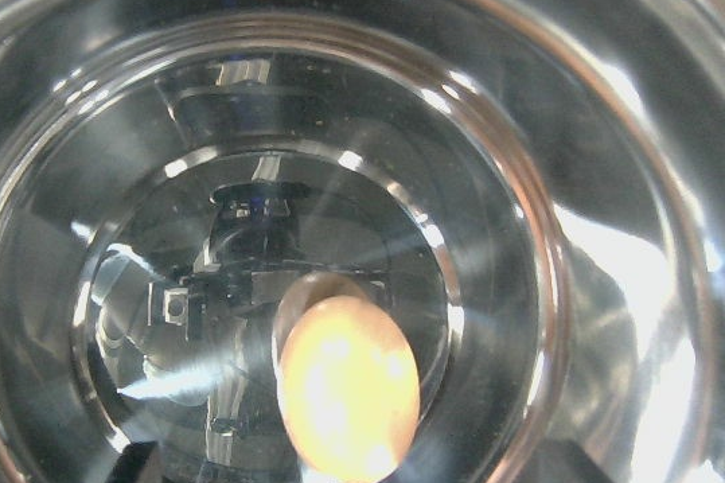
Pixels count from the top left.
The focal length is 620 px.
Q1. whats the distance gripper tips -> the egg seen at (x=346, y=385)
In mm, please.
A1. about 18 millimeters

